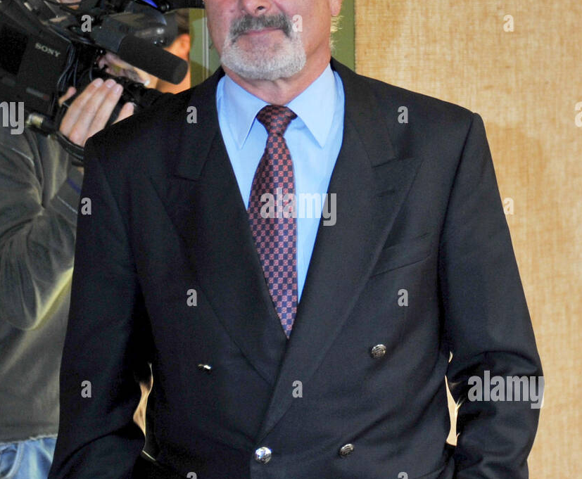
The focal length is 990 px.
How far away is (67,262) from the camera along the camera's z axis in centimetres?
205

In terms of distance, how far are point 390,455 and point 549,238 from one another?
1195 millimetres

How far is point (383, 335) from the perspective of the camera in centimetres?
155

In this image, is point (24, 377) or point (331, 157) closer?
point (331, 157)

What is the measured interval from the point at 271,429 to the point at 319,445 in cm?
8

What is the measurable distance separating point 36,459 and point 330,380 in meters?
0.79

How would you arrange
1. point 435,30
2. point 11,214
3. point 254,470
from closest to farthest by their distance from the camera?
1. point 254,470
2. point 11,214
3. point 435,30

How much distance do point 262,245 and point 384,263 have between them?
198mm

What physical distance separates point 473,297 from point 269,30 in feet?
1.78

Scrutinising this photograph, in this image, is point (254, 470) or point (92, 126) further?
point (92, 126)

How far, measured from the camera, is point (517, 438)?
158 cm

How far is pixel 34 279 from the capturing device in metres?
2.03

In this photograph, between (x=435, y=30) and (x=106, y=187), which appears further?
(x=435, y=30)

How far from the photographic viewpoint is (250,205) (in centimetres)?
162

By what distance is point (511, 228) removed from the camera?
8.32 feet

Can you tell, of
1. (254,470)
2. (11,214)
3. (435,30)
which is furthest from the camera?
(435,30)

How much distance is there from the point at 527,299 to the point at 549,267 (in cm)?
10

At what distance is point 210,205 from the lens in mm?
1609

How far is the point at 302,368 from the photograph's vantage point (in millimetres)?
1513

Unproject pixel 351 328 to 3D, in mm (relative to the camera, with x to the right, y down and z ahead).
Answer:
(95, 139, 1551)

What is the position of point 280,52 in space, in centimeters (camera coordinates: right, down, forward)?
(-2, -30, 161)

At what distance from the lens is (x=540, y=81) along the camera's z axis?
2.55m

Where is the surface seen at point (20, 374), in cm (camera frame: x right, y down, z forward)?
(-55, 27, 201)
